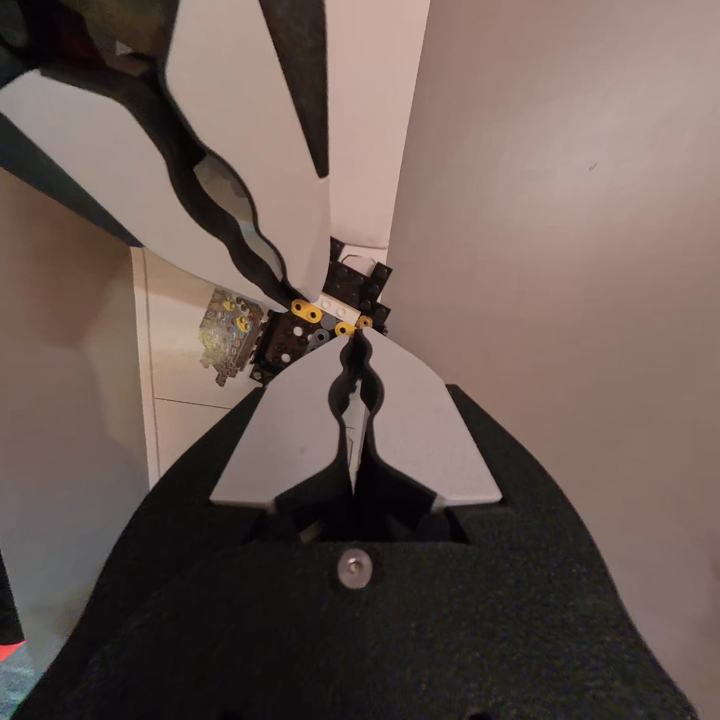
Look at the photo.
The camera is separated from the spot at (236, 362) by 0.17 m.
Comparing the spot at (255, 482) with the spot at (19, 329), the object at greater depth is the spot at (19, 329).
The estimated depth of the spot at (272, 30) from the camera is 0.06 m.
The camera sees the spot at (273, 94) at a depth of 0.07 m.
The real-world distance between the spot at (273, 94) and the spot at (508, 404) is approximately 0.16 m.
